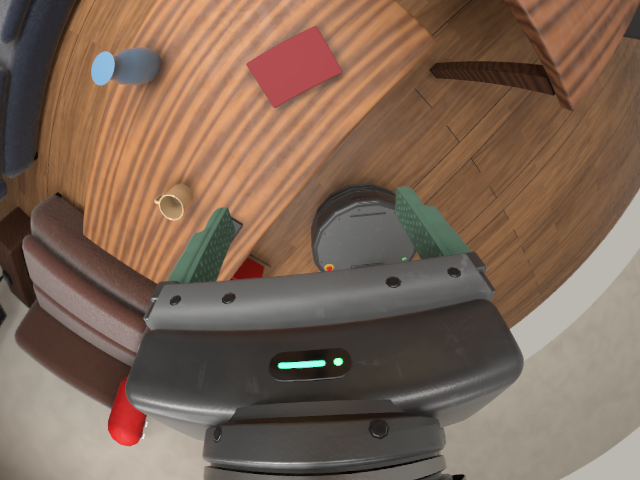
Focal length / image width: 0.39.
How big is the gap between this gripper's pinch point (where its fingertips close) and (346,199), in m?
0.988

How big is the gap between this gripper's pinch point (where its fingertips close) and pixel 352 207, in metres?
0.943

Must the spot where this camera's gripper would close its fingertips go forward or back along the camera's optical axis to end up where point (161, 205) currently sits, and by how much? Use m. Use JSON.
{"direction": "forward", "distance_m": 0.557}

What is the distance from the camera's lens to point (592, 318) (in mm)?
2500

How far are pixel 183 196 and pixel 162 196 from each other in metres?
0.113

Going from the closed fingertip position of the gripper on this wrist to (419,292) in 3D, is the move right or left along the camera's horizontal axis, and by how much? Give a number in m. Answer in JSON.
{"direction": "right", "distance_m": 0.033}

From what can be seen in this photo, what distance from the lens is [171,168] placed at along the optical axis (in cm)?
73.4

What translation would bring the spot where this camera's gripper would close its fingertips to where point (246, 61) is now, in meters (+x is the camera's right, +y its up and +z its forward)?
(-0.204, 0.486, 0.401)

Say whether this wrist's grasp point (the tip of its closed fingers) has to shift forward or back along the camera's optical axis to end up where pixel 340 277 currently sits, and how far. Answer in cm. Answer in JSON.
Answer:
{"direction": "back", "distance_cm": 8.7}

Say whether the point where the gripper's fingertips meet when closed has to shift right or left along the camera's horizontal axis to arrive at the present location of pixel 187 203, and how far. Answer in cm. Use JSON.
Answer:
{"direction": "left", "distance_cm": 43.9}

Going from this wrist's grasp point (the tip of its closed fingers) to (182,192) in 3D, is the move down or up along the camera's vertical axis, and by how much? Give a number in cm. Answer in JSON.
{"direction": "up", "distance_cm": 13.7}

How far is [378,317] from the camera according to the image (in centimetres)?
6.4

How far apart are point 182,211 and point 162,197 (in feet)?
0.277

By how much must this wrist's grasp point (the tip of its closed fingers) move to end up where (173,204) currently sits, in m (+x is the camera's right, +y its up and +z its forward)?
(-0.522, 0.107, 0.626)

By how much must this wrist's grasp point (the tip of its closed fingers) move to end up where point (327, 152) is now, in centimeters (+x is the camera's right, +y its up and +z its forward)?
(2.8, 25.0, 58.0)

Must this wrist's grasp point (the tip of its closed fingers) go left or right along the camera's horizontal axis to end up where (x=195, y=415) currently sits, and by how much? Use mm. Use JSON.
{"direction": "left", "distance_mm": 24}

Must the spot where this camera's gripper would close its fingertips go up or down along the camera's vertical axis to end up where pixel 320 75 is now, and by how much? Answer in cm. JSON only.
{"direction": "up", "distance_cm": 42.9}

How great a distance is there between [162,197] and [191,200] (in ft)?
0.370

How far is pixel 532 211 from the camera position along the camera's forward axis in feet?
4.629

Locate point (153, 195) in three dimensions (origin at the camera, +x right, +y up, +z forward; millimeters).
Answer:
(-624, 167, 785)
